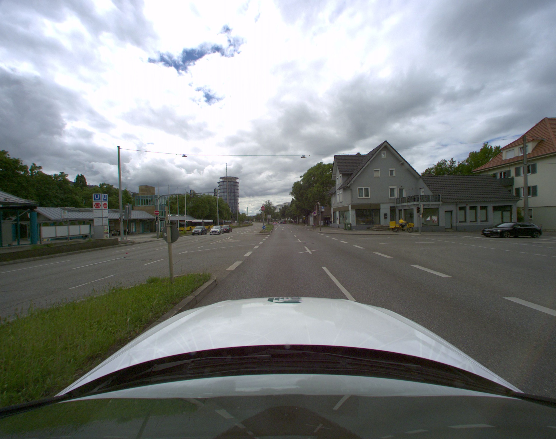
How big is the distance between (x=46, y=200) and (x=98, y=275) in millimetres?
64809

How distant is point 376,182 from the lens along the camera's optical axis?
1127 inches

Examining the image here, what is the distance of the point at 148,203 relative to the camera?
4953 centimetres

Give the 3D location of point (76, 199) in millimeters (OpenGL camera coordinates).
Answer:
(-47945, 4291, -48561)

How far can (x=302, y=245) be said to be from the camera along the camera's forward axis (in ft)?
44.3

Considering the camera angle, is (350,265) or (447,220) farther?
(447,220)

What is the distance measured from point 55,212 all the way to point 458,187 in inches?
2128

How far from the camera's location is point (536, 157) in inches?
1024

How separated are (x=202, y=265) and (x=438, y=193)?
28.8 m

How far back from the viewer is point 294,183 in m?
47.1

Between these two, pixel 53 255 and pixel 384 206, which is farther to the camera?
pixel 384 206

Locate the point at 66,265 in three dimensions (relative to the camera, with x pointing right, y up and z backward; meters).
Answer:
(-10.00, -2.15, -9.65)

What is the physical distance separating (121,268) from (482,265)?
12700mm

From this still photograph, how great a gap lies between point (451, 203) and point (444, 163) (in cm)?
1480

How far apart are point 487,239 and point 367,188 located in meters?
14.2

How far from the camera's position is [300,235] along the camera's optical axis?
23.5 meters

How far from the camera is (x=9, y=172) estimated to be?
3546cm

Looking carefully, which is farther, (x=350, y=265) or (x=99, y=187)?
(x=99, y=187)

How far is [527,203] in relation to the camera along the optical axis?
27508 millimetres

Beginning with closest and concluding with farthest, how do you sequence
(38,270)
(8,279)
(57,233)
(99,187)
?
(8,279), (38,270), (57,233), (99,187)

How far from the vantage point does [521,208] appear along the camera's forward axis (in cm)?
2837

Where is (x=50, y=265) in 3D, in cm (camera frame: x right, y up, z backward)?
(-1091, -221, -982)

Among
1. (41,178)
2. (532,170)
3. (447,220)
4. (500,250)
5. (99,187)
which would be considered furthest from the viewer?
(99,187)
